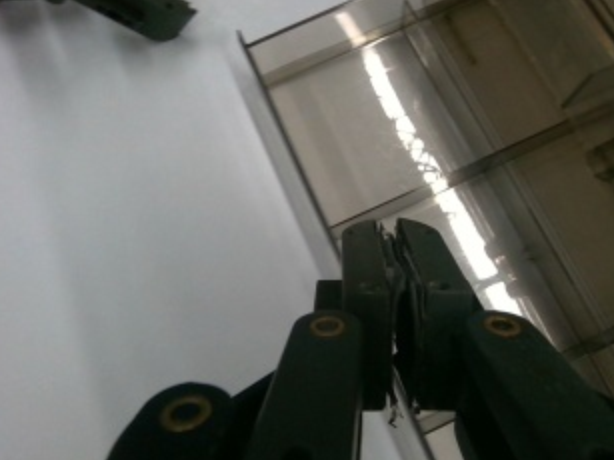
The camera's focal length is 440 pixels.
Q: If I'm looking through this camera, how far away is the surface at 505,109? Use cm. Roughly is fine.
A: Around 17 centimetres
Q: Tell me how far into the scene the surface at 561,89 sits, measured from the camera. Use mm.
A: Around 131 millimetres
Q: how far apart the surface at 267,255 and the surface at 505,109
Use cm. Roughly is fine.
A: Around 11 centimetres
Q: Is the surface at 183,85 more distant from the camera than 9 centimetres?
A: Yes
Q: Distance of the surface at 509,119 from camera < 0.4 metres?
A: Yes
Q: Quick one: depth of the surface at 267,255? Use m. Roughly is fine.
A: Around 0.17 metres
